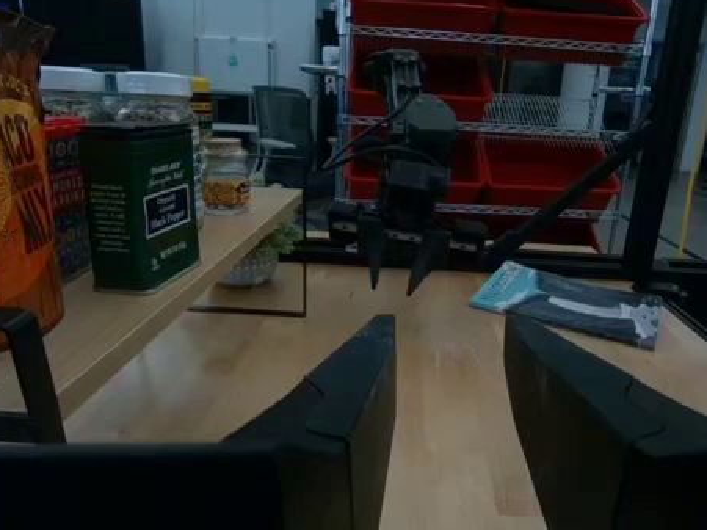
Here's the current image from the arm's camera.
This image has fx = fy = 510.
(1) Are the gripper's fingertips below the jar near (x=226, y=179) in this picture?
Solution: Yes.
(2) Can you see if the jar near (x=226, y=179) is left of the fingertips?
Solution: Yes.
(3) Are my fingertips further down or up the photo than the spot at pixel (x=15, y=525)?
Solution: In the photo, the fingertips appear further up.
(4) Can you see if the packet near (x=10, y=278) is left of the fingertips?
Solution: Yes.
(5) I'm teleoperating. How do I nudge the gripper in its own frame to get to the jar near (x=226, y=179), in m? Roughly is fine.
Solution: Shift 0.16 metres left, 0.03 metres down and 0.30 metres forward.
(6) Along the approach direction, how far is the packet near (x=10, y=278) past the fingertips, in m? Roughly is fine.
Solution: 0.08 metres more.
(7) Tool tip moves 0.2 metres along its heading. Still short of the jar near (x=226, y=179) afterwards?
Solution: Yes.
